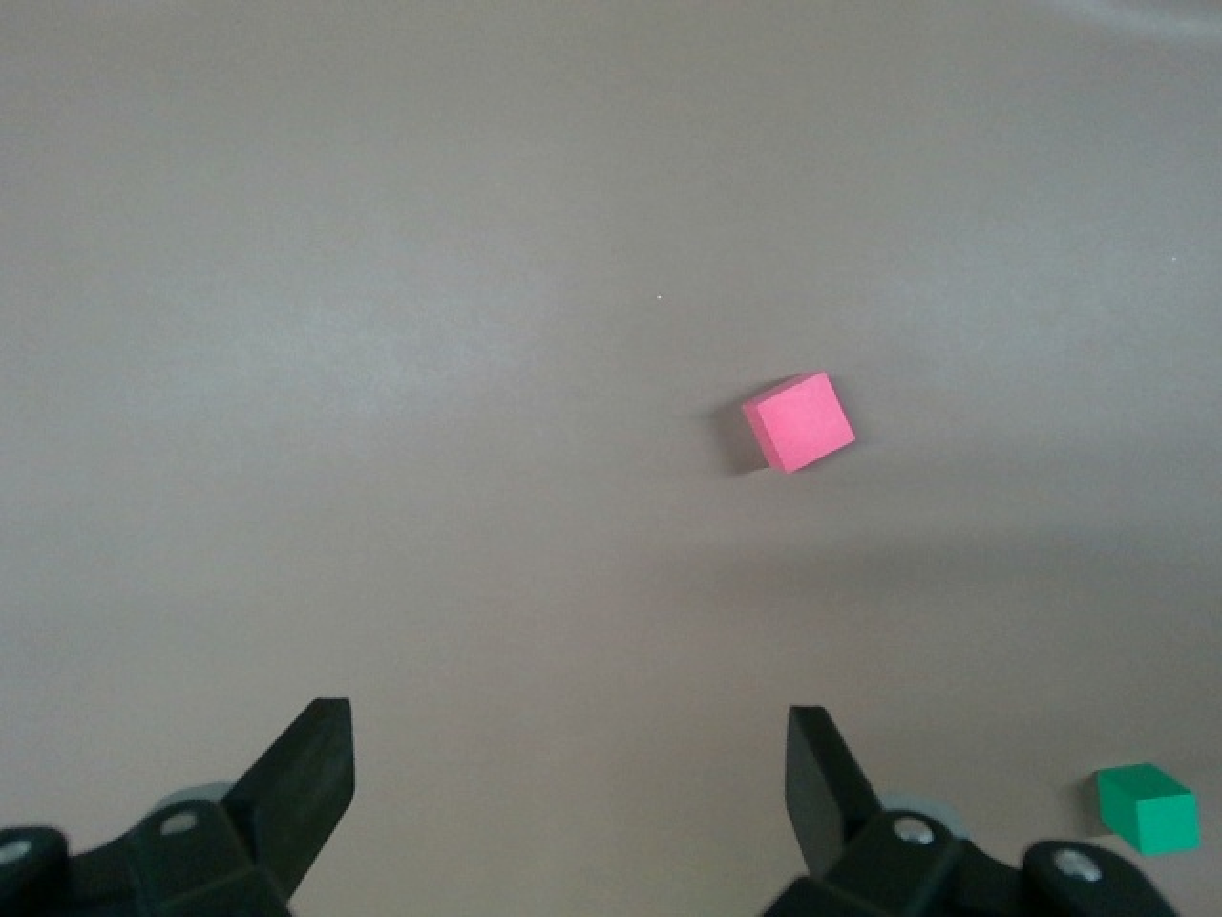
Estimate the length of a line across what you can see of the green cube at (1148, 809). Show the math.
True size ≈ 7.0 cm
Edge pixels: (1141, 766), (1155, 852)
Apparent size = √((1155 - 1141)² + (852 - 766)²) = 87 px
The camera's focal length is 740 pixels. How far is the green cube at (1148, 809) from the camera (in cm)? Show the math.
Depth = focal length × true size / apparent size = 740 × 7.0 / 87 = 59.5 cm
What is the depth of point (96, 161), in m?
0.60
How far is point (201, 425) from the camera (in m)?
0.62
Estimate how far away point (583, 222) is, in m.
0.61
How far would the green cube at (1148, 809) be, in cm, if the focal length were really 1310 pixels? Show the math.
Depth = focal length × true size / apparent size = 1310 × 7.0 / 87 = 105.4 cm
